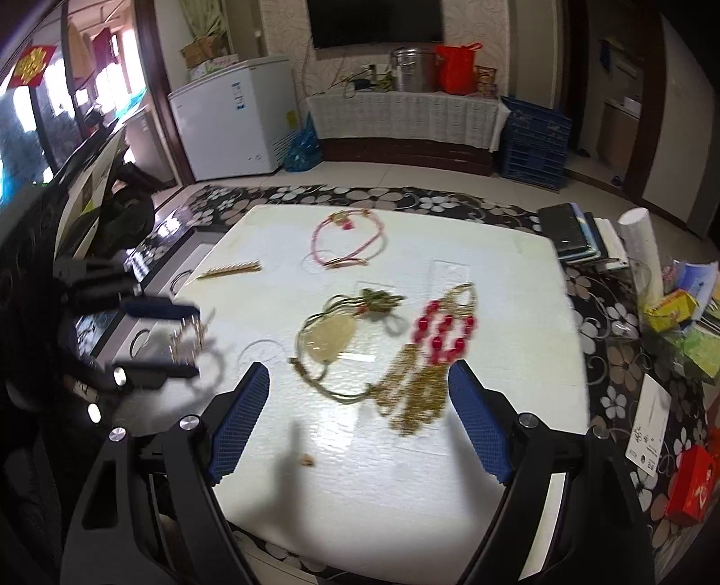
Prompt: For my depth test, please say which of the gold comb clip at (232, 270) and the pale oval pendant at (329, 342) is the farther object. Use a full sentence.
Response: Of the pair the gold comb clip at (232, 270) and the pale oval pendant at (329, 342), the one farther out is the gold comb clip.

Prompt: Of pixel (348, 83) and pixel (295, 113), which lies nearer to the camera? Use a full sentence.
Response: Between pixel (348, 83) and pixel (295, 113), the one that comes first in depth is pixel (348, 83).

Prompt: What's the distance from my viewpoint to pixel (237, 328)? I need it in inches. Use a full sentence.
Response: Seen from the camera, pixel (237, 328) lies at a depth of 7.4 inches.

